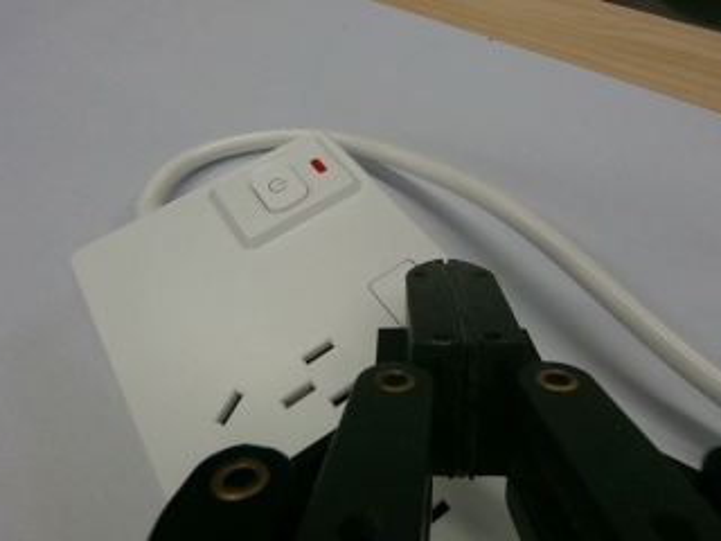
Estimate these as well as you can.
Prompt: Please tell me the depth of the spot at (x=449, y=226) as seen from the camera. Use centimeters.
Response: 16.8

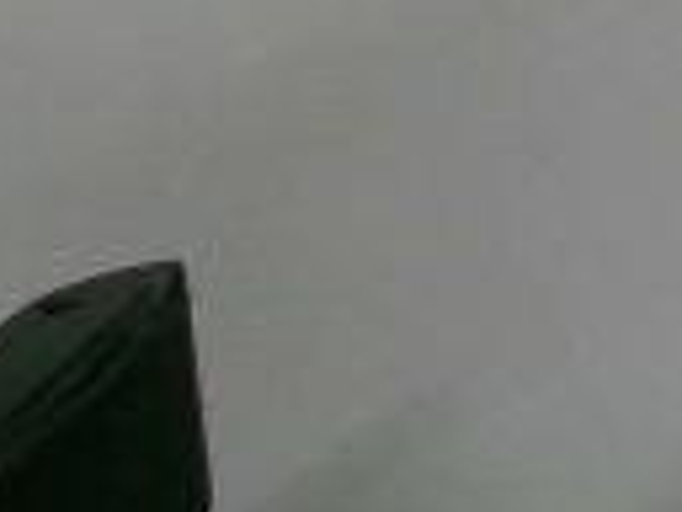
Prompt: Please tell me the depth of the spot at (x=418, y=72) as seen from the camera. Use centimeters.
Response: 15.3

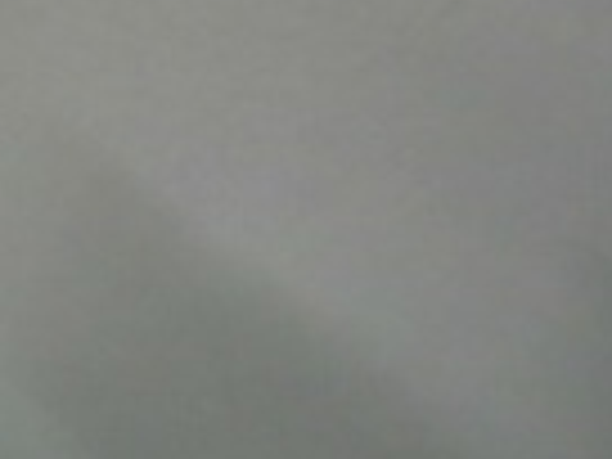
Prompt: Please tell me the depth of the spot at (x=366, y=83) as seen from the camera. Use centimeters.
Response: 13.7

